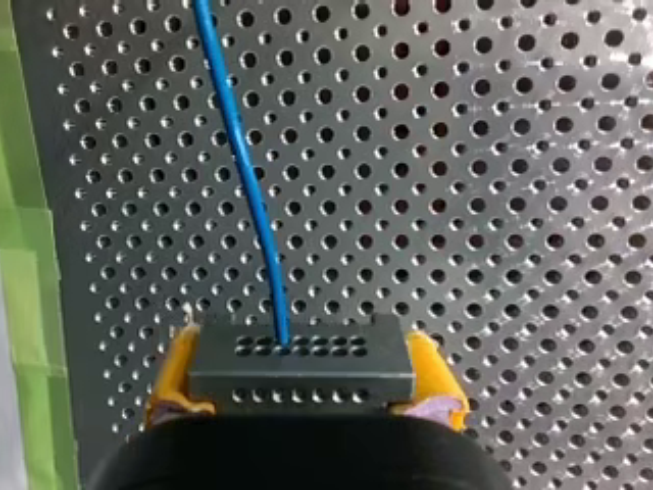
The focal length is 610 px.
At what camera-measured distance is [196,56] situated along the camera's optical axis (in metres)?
0.33

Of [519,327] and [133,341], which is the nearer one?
[519,327]

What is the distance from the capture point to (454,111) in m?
0.33

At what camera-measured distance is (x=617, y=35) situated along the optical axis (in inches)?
12.08

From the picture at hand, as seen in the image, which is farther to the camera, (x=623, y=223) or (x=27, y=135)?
(x=27, y=135)

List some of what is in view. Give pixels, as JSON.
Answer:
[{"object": "grey connector", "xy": [300, 362]}, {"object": "blue cable", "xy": [252, 174]}]

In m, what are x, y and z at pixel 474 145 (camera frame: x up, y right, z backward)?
(0.052, 0.077, -0.329)

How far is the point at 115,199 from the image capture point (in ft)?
1.19

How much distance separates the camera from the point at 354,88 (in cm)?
32.9

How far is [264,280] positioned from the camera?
36.7cm

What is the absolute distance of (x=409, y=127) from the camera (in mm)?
331

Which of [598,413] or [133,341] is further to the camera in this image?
[133,341]

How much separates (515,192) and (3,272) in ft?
1.04

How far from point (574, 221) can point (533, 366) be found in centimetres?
8.6

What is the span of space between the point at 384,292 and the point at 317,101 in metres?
0.12

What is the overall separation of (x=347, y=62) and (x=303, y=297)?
135 millimetres

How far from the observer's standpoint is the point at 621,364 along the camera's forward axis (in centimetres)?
35.2

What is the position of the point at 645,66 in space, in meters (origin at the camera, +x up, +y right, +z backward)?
(0.086, 0.153, -0.309)
